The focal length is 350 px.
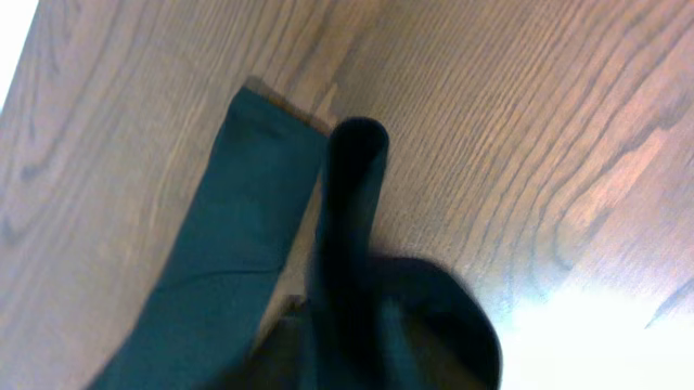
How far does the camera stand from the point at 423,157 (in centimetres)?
23.9

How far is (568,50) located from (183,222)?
310mm

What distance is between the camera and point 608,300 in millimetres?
207

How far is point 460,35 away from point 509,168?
93mm

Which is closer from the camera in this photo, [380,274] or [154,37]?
[380,274]

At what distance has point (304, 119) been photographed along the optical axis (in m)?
0.27

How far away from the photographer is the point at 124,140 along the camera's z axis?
1.055ft

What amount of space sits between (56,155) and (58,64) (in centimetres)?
9.0

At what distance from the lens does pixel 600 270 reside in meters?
0.21

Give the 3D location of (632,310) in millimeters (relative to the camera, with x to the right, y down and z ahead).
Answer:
(169, 68, 204)

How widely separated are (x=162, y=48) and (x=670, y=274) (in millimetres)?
400

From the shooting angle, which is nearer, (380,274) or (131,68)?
(380,274)

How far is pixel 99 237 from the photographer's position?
33.5cm

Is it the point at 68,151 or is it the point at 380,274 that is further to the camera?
the point at 68,151

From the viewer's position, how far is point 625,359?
0.20 meters

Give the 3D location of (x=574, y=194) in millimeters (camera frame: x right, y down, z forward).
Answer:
(139, 1, 211)

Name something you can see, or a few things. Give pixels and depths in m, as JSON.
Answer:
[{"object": "leg cuff", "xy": [244, 206], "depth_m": 0.284}]

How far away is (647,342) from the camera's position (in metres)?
0.20
